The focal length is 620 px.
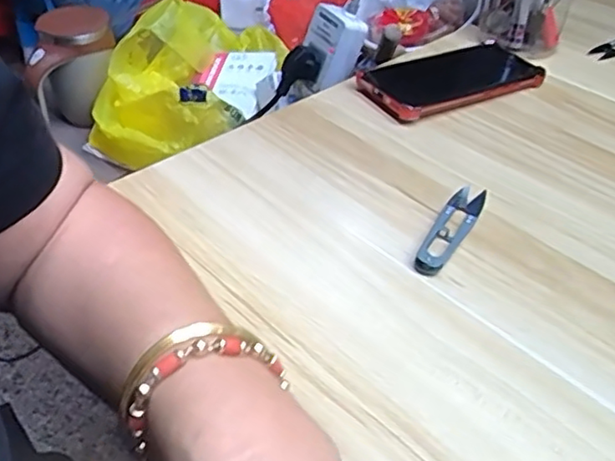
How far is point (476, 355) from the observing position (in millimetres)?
351

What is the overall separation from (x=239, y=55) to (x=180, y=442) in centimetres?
68.2

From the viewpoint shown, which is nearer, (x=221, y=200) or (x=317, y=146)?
(x=221, y=200)

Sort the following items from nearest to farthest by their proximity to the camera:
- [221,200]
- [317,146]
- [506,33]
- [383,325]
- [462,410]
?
[462,410] → [383,325] → [221,200] → [317,146] → [506,33]

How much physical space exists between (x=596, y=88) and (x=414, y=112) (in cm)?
20.3

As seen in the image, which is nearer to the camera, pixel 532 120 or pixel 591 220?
pixel 591 220

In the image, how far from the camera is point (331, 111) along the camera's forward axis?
54.4 centimetres

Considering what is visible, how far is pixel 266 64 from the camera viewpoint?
79.2 cm

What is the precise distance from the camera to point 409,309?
1.233 feet

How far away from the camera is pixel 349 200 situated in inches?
17.72

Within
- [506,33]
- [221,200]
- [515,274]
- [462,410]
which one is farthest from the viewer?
[506,33]

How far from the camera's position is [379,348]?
13.76 inches

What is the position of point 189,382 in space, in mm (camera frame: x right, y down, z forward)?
(-39, 50, 204)

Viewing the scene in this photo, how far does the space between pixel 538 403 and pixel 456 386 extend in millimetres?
42

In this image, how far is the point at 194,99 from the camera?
2.207 ft

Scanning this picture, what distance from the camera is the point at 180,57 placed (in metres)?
0.774

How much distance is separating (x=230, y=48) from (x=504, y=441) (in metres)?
0.661

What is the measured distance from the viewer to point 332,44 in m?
0.663

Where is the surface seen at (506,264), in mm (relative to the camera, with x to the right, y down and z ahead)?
(129, 22, 408)

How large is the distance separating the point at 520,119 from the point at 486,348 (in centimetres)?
26.9

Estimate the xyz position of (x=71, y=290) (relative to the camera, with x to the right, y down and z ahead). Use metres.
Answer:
(-0.098, 0.025, 0.255)

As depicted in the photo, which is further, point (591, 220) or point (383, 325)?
point (591, 220)

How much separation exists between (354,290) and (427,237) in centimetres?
7.1
